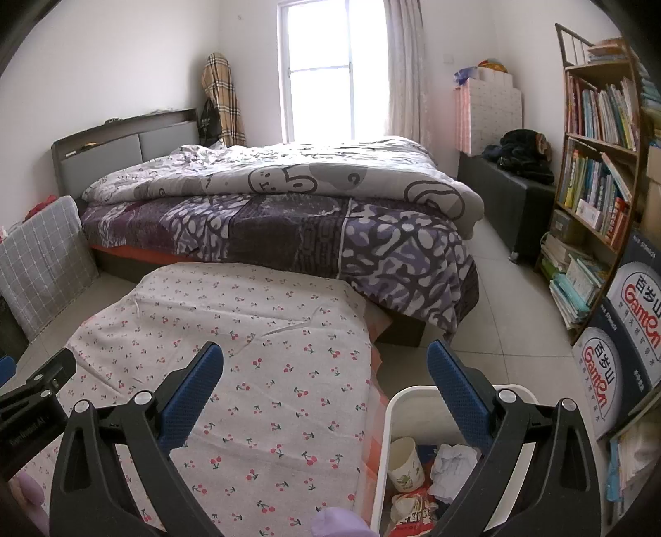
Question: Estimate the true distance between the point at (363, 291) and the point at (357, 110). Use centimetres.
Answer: Roughly 226.9 centimeters.

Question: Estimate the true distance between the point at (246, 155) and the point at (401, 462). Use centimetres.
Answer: Roughly 158.7 centimeters.

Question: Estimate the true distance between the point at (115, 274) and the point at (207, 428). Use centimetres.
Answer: Roughly 125.8 centimeters.

